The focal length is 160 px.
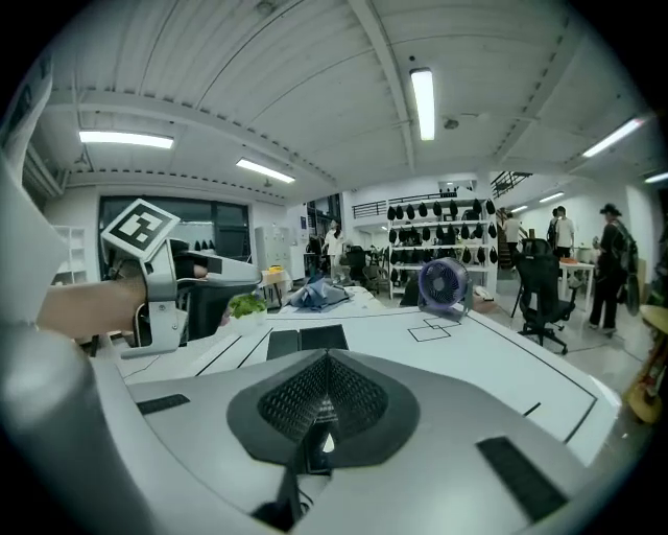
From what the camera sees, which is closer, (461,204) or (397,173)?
(461,204)

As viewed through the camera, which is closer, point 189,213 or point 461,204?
point 461,204

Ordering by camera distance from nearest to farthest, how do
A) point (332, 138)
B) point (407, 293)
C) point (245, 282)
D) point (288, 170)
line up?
point (245, 282) < point (407, 293) < point (332, 138) < point (288, 170)

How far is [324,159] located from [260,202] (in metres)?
2.247

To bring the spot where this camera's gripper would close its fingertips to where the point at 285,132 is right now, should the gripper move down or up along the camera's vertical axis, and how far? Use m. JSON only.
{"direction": "up", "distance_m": 2.196}

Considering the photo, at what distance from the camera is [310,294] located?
1.044m

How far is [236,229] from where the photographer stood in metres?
3.944

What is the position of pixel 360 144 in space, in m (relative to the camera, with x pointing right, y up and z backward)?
(0.545, 2.296, -2.354)

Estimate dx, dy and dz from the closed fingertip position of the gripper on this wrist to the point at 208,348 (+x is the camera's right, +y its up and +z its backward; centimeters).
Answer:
(-33.4, -15.8, -24.8)

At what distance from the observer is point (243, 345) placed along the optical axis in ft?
1.249

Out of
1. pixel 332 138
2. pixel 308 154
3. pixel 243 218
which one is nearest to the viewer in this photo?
pixel 332 138

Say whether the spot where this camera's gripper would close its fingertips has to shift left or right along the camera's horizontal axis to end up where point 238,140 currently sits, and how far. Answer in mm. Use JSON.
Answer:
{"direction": "left", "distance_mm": 1281}

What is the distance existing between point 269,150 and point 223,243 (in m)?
2.699

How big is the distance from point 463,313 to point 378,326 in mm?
263

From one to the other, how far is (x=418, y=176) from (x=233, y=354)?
4.293 metres

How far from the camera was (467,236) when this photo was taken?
2230 mm

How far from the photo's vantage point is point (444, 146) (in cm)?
215.9

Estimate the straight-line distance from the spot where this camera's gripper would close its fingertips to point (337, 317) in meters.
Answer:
0.442

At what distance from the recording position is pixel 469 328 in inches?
13.20

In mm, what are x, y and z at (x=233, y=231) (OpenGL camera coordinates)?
(-2648, 1140, -3873)

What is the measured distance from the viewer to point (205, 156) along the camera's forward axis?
1950mm

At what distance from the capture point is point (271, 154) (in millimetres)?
2156

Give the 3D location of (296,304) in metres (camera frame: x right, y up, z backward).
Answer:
(-0.231, -0.220, -1.078)

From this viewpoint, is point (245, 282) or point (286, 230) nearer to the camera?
point (245, 282)

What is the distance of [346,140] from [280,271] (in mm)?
2595

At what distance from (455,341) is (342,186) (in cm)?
429.6

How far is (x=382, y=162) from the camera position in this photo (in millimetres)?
2976
